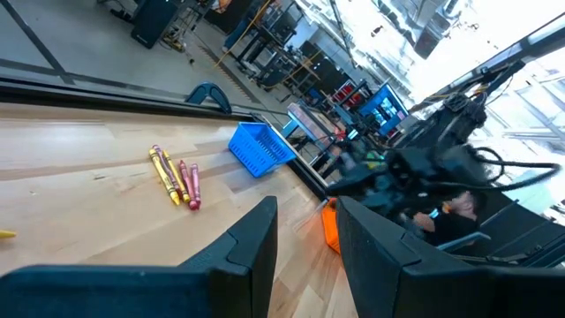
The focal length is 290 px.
Is the point at (237, 164) or the point at (323, 51) the nearer one?
The point at (237, 164).
what is distance of the point at (486, 45) to the camera
Around 3.34 meters.
So how far away from us is the point at (264, 79) in this picture?
Around 4.70 meters.
How far apart are the point at (486, 45) and the point at (323, 51) in real space, point to point?
Around 2.09 meters.
Looking at this photo, what's the depth of the point at (239, 17)?
Around 4.74 meters.
the depth at the point at (206, 79)?
Around 3.74 meters.
I need the actual distance from the point at (206, 79) to the point at (239, 17), not the on-screen one.
Around 1.69 meters.
